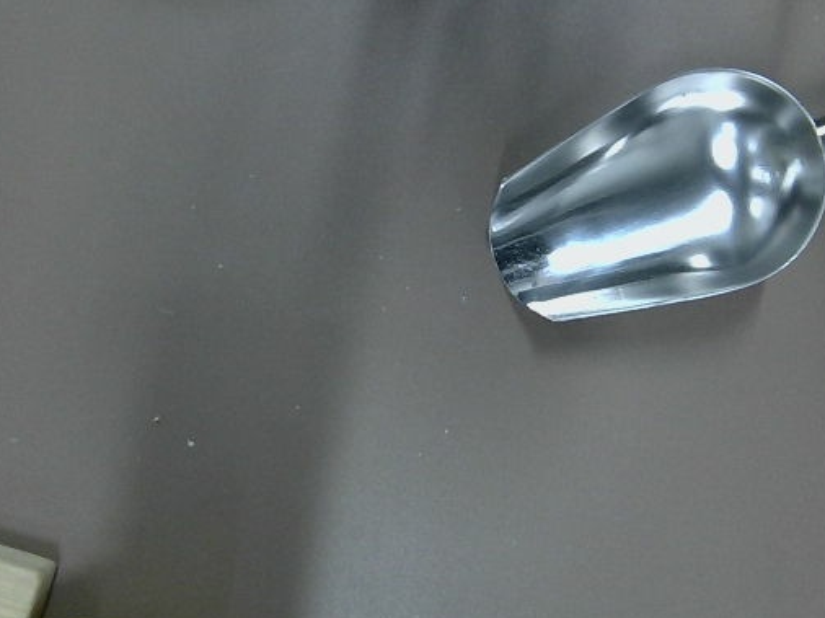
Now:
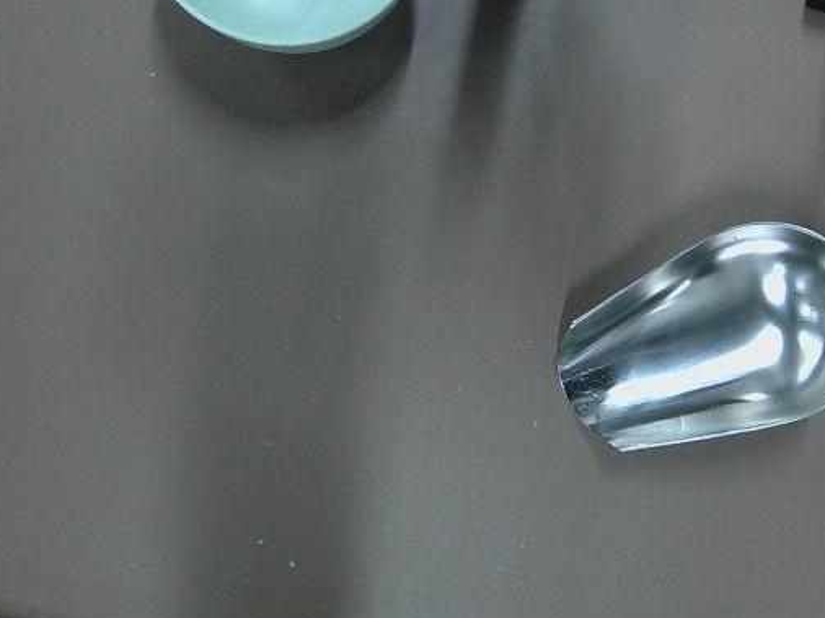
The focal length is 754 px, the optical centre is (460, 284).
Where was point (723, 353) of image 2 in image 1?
[665, 219]
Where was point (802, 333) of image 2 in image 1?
[753, 198]
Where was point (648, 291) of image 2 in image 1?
[584, 148]
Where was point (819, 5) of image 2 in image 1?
out of view
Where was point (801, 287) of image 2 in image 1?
[753, 149]
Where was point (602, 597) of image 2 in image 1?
[530, 488]
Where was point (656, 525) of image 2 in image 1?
[591, 412]
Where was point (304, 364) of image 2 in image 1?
[209, 226]
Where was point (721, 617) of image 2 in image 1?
[659, 512]
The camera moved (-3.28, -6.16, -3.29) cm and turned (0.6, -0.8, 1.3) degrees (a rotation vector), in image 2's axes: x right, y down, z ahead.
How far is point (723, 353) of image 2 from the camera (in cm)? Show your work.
Match in image 1: (665, 219)
Lens distortion: small
Without the rotation = (665, 219) rotated by (-0.6, 0.8, -1.3) degrees = (675, 222)
Disparity in y = 222 − 353 = -131 px
Pixels from centre = 222 − 284 = -62 px
Depth = (focal length × move down − pixels from centre × move ahead) ÷ disparity = (754 × (-6.16) − (-62) × (-3.29)) ÷ (-131) = (-4644.64 − 203.98) ÷ (-131) = -4848.62 ÷ (-131) = 37.0 cm
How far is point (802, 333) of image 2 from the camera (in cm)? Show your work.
Match in image 1: (753, 198)
Lens distortion: small
Without the rotation = (753, 198) rotated by (-0.6, 0.8, -1.3) degrees = (763, 199)
Disparity in y = 199 − 333 = -134 px
Pixels from centre = 199 − 284 = -85 px
Depth = (focal length × move down − pixels from centre × move ahead) ÷ disparity = (754 × (-6.16) − (-85) × (-3.29)) ÷ (-134) = (-4644.64 − 279.65) ÷ (-134) = -4924.29 ÷ (-134) = 36.7 cm
